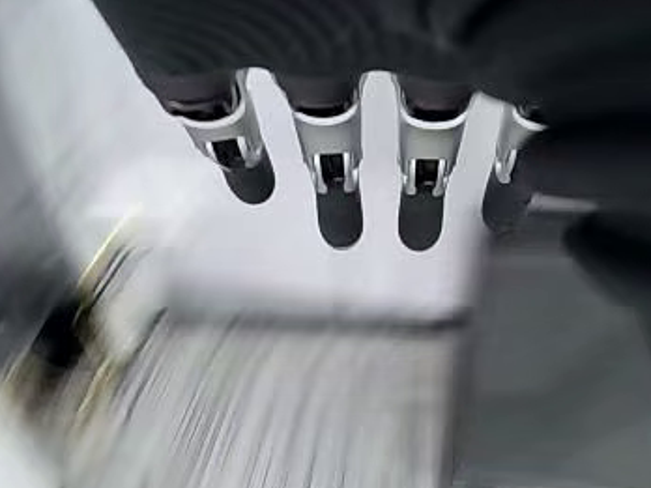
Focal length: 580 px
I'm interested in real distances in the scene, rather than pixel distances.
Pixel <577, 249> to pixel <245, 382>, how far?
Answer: About 101.1 cm.
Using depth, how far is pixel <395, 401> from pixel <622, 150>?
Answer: About 95.7 cm.
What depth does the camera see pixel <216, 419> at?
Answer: About 97.9 cm.
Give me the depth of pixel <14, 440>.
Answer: About 91.2 cm.
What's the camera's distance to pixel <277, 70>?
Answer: About 8.1 cm.
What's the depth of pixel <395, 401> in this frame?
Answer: About 97.0 cm.
